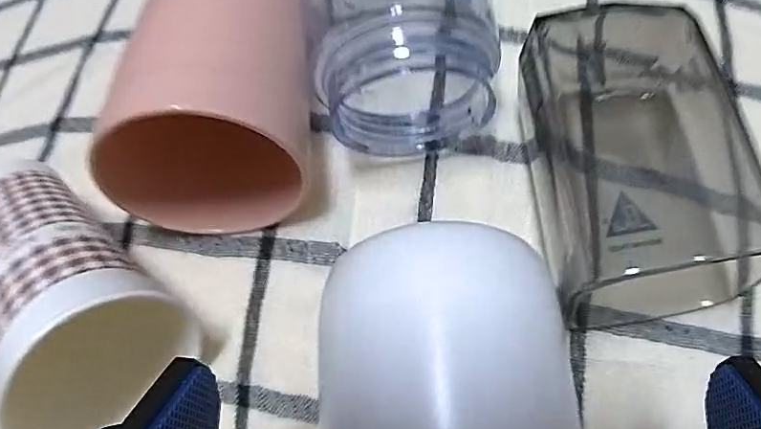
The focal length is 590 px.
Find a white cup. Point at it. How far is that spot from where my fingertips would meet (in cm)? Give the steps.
Where the fingertips would meet: pixel (467, 356), depth ~ 12.9 cm
White cup: pixel (445, 363), depth ~ 12.7 cm
Forward = object depth - fingertip depth = 12.7 - 12.9 = -0.2 cm
Right of the fingertips ~ -0.5 cm
Down from the fingertips ~ 0.1 cm
Distance = sqrt(forward**2 + right**2 + down**2) = sqrt((-0.2)**2 + (-0.5)**2 + 0.1**2) = 0.5 cm
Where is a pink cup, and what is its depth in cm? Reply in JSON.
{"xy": [201, 143], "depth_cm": 20.2}
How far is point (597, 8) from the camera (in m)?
0.181
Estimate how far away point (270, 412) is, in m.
0.181
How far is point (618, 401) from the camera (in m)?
0.180
